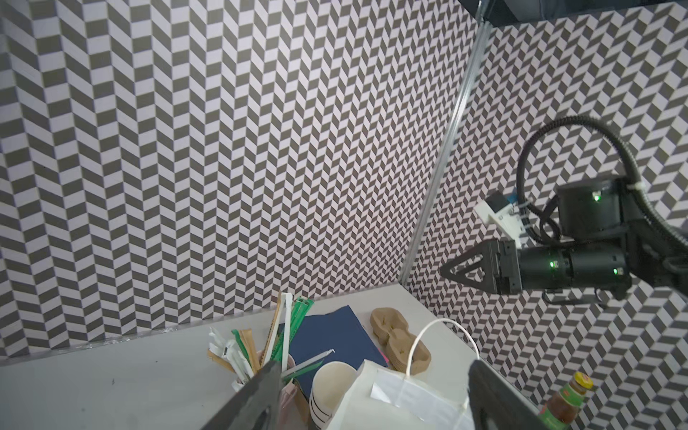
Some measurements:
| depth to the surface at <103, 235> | 46.0 centimeters. |
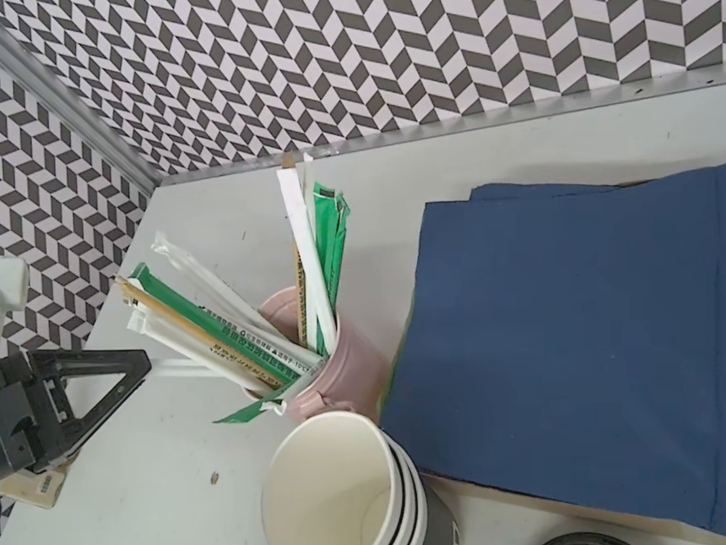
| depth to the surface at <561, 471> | 35.7 centimeters. |
